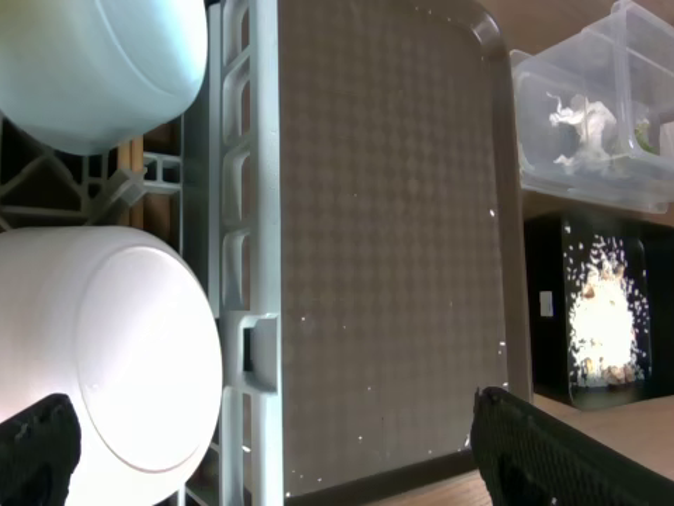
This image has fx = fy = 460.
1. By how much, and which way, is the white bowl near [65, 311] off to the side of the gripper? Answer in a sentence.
The lateral move that lines the hand up with the white bowl near [65, 311] is 60 millimetres to the left.
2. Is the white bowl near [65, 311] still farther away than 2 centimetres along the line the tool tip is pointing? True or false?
True.
